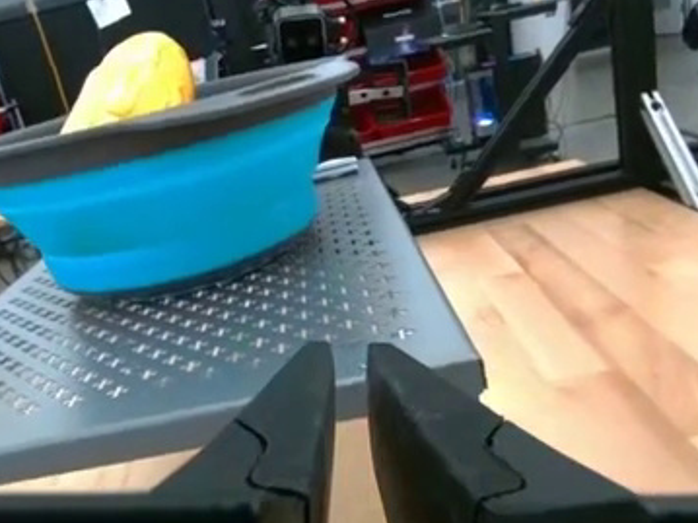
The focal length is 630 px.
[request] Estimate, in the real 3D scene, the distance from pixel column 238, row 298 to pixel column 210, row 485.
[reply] 20.5 centimetres
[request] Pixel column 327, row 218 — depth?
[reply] 35.0 centimetres
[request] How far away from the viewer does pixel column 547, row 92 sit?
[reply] 73.2 centimetres
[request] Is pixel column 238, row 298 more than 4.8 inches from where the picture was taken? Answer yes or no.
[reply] yes
